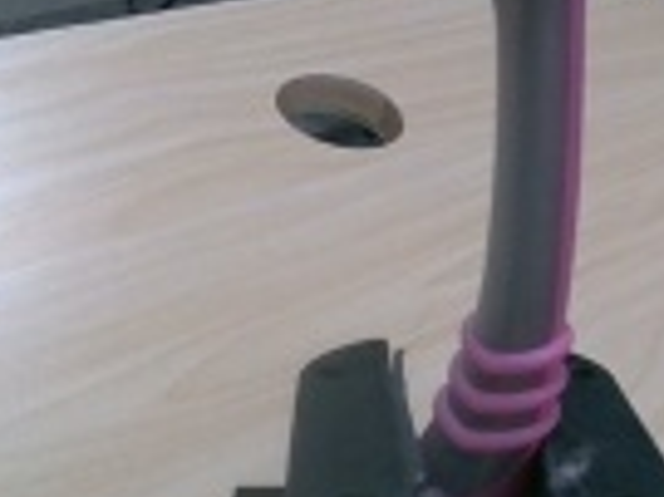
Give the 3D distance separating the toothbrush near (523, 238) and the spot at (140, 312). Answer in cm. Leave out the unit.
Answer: 23.9
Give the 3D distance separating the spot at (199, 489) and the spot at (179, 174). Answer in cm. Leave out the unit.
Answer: 13.3
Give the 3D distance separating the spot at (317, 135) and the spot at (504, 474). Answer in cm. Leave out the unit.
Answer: 32.1
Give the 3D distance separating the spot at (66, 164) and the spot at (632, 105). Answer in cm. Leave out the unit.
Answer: 25.2
